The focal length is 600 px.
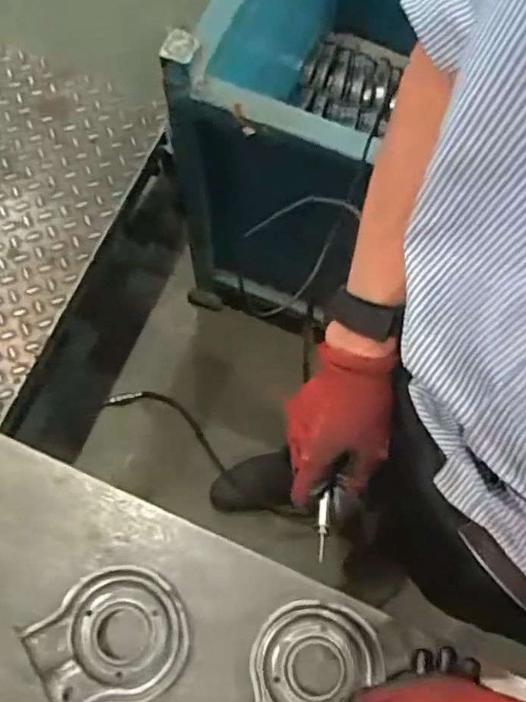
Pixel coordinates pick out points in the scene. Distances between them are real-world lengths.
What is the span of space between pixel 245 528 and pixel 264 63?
94.1 cm

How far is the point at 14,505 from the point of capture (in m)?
0.503

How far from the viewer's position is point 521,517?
0.341 meters

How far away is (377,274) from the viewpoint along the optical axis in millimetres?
431

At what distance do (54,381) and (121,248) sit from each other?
33.6 centimetres

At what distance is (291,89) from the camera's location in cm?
130.3

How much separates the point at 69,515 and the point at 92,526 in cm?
2.2

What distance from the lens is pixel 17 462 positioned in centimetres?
50.9

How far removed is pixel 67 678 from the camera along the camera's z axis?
1.468 feet

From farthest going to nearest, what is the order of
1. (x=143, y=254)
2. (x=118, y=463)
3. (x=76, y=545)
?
(x=143, y=254), (x=118, y=463), (x=76, y=545)

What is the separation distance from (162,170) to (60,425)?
588 mm

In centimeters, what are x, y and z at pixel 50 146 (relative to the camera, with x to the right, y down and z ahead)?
(-40.6, -38.3, 116.5)

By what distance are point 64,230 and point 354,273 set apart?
792 mm

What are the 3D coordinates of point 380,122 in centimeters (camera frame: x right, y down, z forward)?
(23.8, -45.9, 128.2)

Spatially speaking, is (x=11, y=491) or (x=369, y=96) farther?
(x=369, y=96)

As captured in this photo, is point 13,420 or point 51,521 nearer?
point 51,521

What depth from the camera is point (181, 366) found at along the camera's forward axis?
134.1 centimetres

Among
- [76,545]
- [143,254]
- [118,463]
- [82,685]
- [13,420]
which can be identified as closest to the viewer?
[82,685]

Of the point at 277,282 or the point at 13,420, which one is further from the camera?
the point at 277,282

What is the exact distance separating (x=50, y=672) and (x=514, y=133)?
18.95 inches

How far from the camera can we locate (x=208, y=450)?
127.1 centimetres

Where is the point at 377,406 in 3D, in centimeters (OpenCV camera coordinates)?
(8.4, 4.3, 44.3)

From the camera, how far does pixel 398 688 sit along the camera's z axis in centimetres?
40.0
